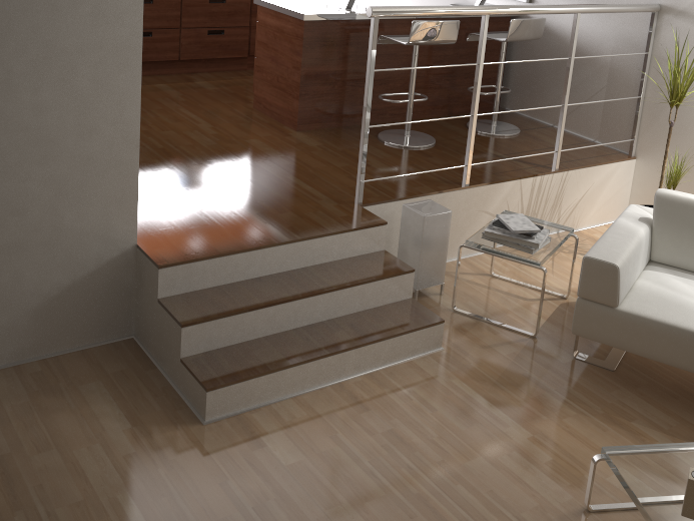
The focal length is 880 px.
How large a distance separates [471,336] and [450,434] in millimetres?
821

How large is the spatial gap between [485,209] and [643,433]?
179 centimetres

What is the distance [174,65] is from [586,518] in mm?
4942

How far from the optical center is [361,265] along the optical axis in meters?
4.33

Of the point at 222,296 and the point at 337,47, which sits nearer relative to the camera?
the point at 222,296

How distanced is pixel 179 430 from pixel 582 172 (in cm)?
318

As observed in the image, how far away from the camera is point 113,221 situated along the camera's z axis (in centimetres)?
389

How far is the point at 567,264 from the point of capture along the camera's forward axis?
5.28 metres

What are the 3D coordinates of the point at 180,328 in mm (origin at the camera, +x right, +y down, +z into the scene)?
(-671, 262, 3708)

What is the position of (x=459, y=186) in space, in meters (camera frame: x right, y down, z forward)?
(0.64, -0.42, 5.03)

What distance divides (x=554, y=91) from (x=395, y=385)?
128 inches

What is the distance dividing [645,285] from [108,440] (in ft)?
7.97

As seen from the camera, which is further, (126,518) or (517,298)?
(517,298)

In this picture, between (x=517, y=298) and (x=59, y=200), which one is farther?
(x=517, y=298)

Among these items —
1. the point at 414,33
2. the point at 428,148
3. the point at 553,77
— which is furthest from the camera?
the point at 553,77

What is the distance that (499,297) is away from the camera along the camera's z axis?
15.8 ft

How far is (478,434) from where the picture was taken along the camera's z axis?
369cm

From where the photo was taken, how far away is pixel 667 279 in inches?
166

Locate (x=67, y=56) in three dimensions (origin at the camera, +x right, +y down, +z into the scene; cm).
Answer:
(-112, -81, 348)

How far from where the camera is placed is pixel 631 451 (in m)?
3.22

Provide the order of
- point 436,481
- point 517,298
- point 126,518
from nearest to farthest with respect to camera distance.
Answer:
point 126,518 < point 436,481 < point 517,298

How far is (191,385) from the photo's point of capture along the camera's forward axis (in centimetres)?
370

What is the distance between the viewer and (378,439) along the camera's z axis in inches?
142
